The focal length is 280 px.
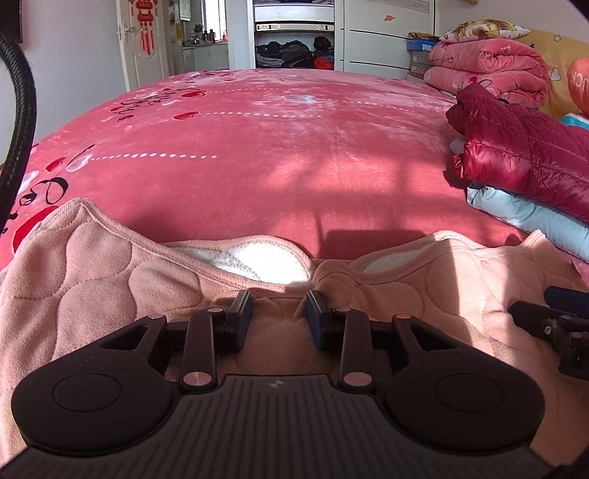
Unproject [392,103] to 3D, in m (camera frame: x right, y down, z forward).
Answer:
(0.278, -0.317, 0.578)

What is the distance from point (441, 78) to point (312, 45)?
1488 millimetres

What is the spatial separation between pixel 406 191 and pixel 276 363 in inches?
9.45

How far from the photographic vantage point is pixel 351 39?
71.23 inches

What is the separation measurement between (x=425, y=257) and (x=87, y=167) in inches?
17.63

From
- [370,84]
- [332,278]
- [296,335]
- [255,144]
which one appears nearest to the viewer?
[296,335]

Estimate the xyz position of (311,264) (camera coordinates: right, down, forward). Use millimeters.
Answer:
(20, 20, 174)

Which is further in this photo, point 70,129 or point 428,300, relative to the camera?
point 70,129

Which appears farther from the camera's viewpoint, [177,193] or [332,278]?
[177,193]

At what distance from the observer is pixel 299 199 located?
0.263 m

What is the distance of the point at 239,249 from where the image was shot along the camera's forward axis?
17.6 cm

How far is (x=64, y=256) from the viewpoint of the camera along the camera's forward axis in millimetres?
125

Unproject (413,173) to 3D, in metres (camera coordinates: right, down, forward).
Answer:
(0.167, -0.074, 0.308)

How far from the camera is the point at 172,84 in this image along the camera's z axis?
98.4cm

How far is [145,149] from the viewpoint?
1.211 ft

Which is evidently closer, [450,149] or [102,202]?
[102,202]

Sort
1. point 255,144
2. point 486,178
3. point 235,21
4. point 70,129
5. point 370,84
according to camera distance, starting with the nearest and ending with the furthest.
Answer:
point 486,178 < point 255,144 < point 70,129 < point 370,84 < point 235,21

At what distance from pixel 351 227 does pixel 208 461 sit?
0.213 metres

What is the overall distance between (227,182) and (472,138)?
10.88 inches

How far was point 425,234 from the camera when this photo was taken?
0.730 feet

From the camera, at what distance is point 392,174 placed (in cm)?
30.4

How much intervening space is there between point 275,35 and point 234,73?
1.220 meters

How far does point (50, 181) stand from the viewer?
1.062 feet
